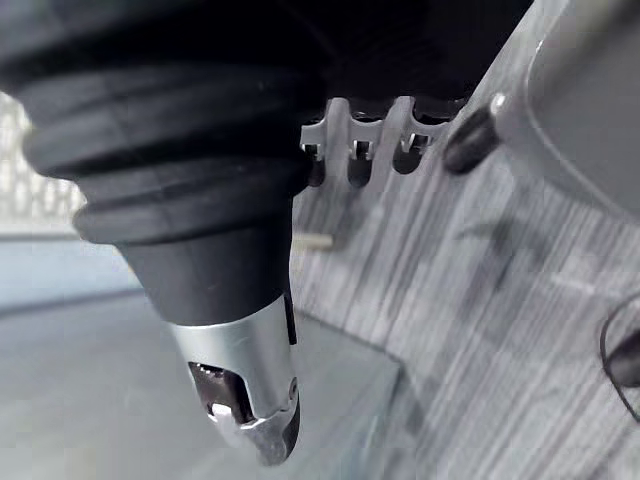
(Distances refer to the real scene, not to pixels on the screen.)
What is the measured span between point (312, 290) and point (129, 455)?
1.477 feet

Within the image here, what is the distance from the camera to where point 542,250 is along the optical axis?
50.7 cm

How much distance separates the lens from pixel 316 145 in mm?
147

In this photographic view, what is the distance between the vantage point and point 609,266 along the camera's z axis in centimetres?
46.9

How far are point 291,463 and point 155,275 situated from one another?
0.367 metres

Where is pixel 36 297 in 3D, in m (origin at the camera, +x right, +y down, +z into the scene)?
(-0.410, 0.069, 0.449)

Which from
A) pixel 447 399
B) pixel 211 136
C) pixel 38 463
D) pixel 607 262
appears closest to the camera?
pixel 211 136

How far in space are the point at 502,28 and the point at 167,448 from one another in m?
0.424

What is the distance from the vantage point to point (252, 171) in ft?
0.182

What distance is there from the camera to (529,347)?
52.7cm

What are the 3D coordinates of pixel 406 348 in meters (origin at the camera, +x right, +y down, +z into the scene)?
(0.192, 0.198, 0.617)

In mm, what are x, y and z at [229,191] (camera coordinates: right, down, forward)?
(-15, -11, 54)

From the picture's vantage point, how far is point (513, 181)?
1.691ft

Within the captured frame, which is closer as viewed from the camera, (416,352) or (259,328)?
(259,328)

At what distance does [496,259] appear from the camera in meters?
0.537

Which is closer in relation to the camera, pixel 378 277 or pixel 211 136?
pixel 211 136

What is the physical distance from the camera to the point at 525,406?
536mm

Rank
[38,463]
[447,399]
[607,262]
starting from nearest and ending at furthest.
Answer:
[38,463] < [607,262] < [447,399]

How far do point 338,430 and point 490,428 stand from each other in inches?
13.60

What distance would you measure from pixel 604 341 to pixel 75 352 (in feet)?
2.702

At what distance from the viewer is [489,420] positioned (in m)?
0.563

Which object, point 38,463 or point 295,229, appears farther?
point 295,229

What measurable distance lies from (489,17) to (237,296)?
8.4cm
